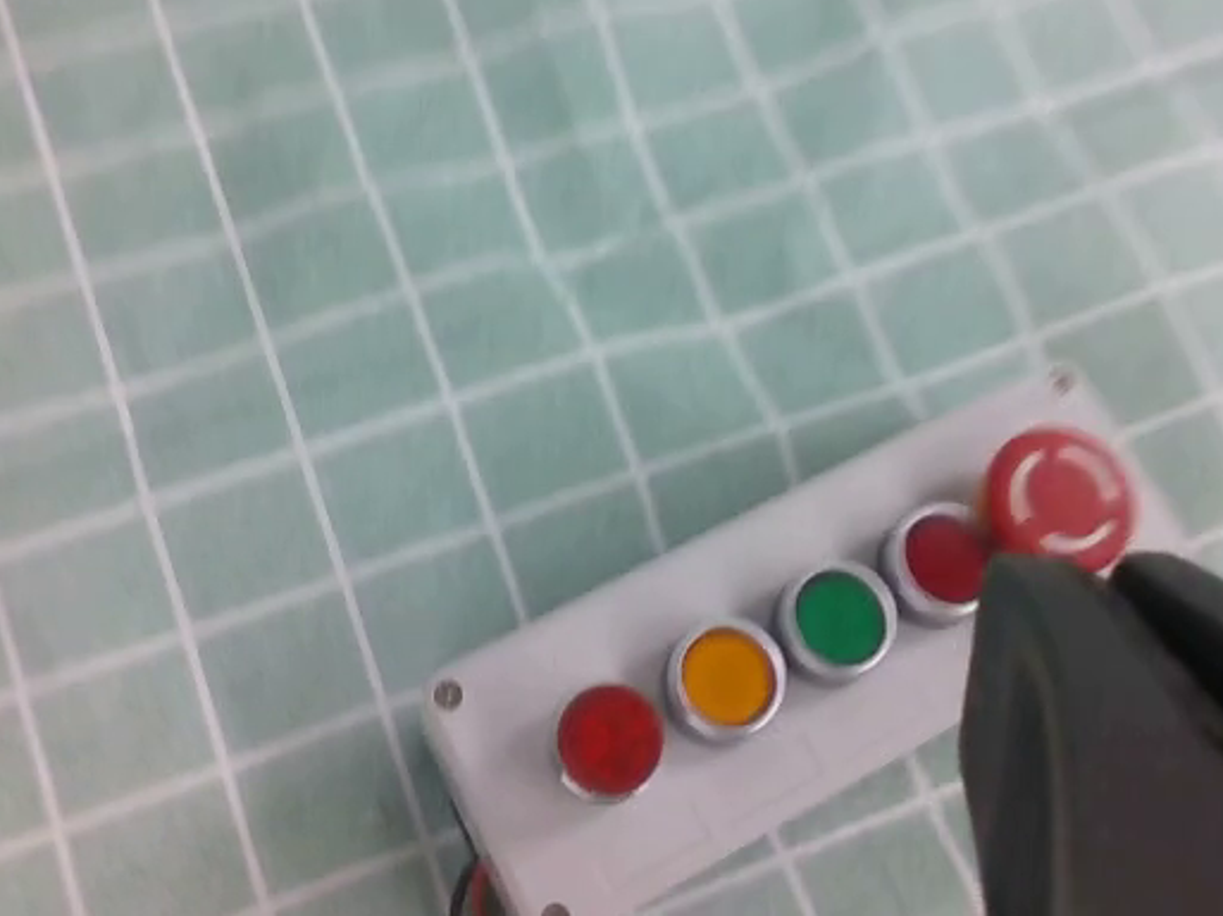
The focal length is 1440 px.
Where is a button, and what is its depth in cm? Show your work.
Pixel: (1059, 497)
Endpoints: (988, 478), (1135, 512)
Apparent span = √((1135 − 988)² + (512 − 478)²) = 151 px
Actual span ≈ 3.8 cm
Depth = focal length × actual span ÷ apparent span = 1440 × 3.8 ÷ 151 = 36.2 cm
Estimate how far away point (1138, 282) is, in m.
0.489
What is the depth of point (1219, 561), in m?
0.453
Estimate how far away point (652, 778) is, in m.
0.361
